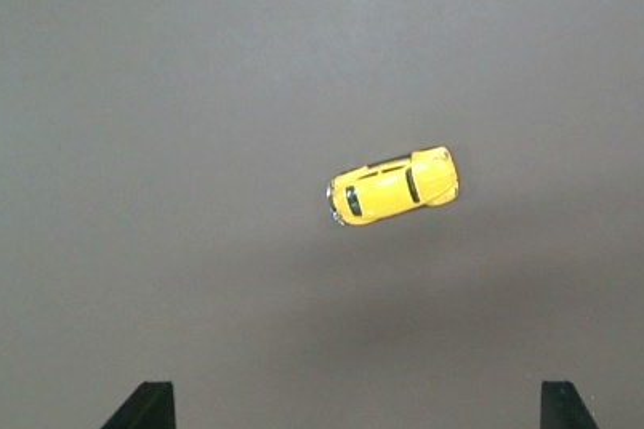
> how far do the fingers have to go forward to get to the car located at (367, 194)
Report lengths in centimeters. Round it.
about 34 centimeters
